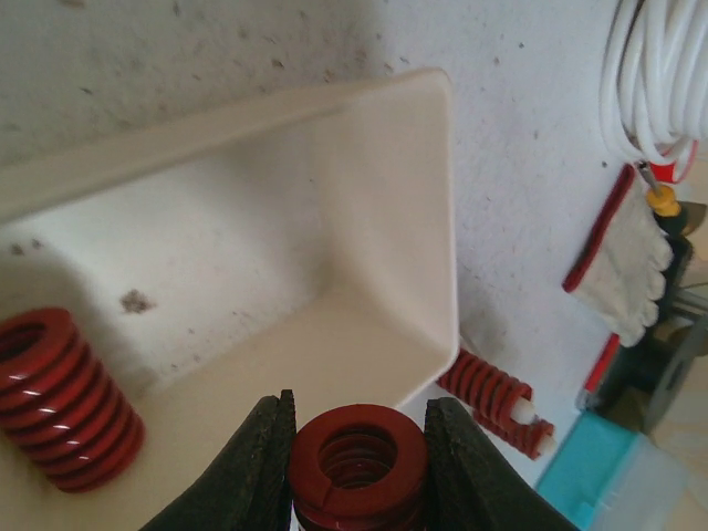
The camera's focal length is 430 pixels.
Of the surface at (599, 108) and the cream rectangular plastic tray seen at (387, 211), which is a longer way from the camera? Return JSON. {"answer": "surface at (599, 108)"}
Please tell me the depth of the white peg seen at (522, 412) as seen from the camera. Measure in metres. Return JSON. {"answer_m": 0.242}
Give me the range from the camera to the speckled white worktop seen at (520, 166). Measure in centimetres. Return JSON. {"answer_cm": 28.8}
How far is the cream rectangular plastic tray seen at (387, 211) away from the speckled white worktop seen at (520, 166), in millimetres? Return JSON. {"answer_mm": 170}
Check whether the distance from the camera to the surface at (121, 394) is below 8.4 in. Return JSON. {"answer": true}
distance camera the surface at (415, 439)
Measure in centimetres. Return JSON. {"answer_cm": 8.6}
